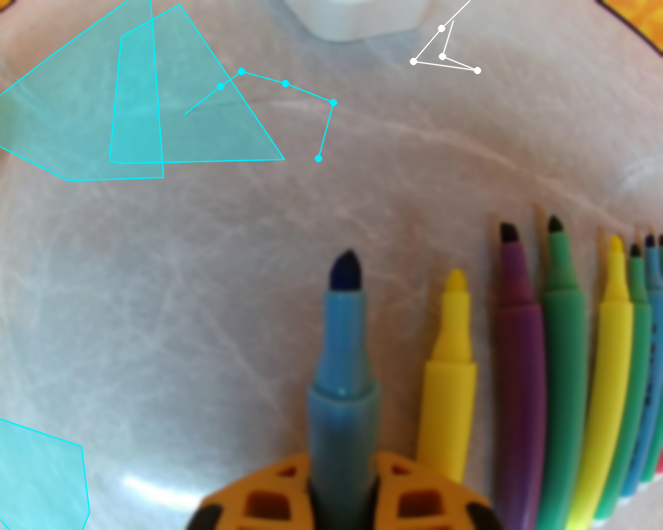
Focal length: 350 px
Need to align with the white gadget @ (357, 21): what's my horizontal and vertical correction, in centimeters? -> 0.6 to the right; 12.5 up
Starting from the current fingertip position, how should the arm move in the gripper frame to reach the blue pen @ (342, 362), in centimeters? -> 0.1 to the left; 4.5 up; 1.0 back
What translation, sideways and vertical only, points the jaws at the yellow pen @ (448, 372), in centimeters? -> 2.8 to the right; 2.3 up
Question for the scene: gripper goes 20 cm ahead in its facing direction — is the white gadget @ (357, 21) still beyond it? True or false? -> False.
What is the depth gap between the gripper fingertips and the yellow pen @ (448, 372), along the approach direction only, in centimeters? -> 1.0
